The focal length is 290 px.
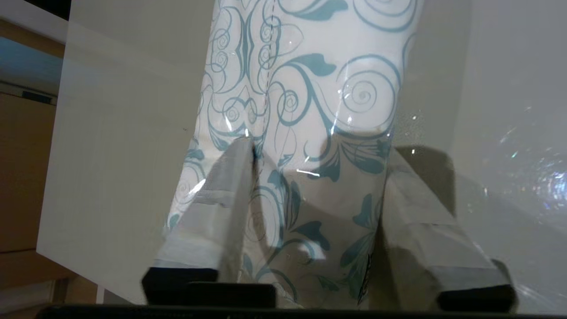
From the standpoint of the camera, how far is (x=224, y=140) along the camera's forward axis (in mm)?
156

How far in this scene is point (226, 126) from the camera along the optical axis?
0.156 m

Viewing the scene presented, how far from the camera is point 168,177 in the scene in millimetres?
182
